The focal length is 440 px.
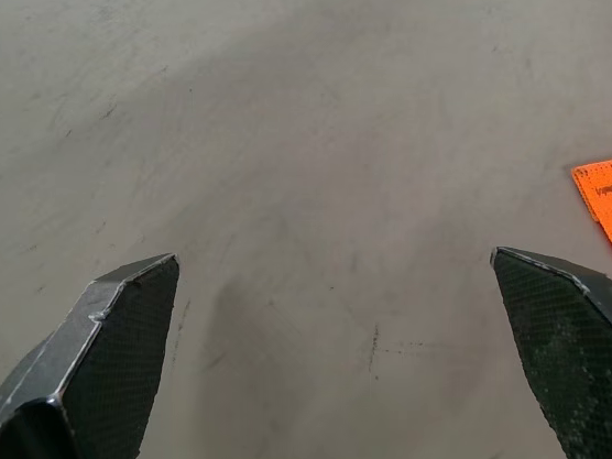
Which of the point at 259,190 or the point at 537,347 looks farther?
the point at 259,190

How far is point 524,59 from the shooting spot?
16.3 cm

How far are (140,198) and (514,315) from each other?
0.339ft

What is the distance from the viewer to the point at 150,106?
0.470 feet

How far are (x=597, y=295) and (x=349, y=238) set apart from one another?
66 mm

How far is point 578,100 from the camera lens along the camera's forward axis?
15.5 cm

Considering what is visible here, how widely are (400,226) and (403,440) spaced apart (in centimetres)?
5.7

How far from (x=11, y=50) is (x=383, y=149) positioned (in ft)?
0.457

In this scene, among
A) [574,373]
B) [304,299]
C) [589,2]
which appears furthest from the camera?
[589,2]

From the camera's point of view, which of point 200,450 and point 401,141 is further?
point 401,141

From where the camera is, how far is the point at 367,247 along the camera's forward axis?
12.5cm

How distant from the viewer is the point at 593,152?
0.145 meters

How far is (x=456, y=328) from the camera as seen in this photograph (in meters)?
0.114

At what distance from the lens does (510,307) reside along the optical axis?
95 millimetres

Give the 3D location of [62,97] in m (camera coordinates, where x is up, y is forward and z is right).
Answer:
(0.045, 0.144, -0.083)

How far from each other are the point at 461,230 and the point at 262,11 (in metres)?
0.113

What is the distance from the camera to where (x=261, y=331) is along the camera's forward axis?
113mm

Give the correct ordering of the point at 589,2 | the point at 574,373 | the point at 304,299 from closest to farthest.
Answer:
the point at 574,373, the point at 304,299, the point at 589,2

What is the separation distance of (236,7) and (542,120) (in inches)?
4.78

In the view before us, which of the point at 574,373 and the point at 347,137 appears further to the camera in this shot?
the point at 347,137

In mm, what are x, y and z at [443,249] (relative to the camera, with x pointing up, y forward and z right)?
(-6, 126, 39)

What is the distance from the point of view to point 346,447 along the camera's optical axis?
10.2cm

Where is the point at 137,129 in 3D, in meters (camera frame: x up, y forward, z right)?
(0.033, 0.139, -0.055)
